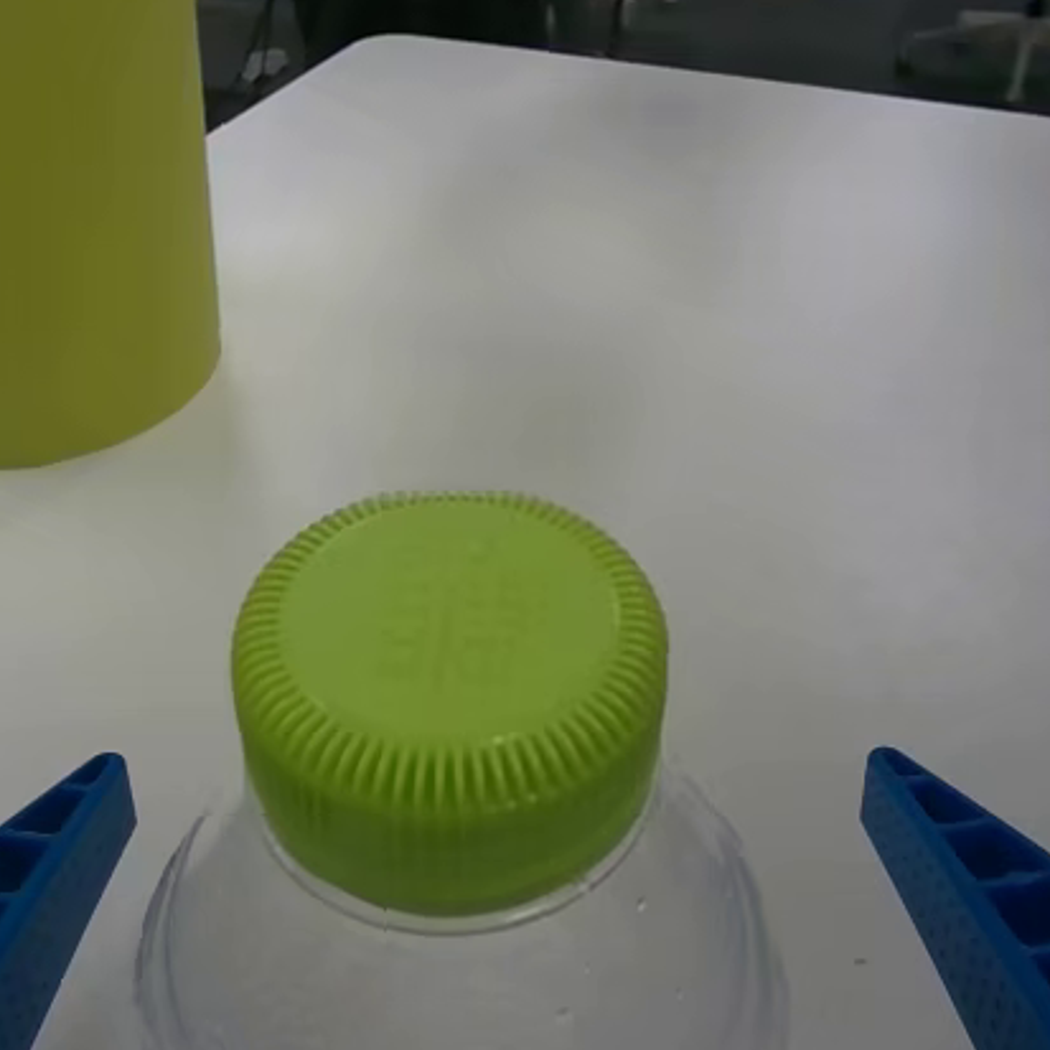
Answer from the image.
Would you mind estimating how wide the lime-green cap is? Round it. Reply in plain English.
The breadth of the lime-green cap is about 3 centimetres.
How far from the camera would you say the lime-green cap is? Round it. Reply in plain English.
The estimated depth of the lime-green cap from the camera is 6 centimetres.
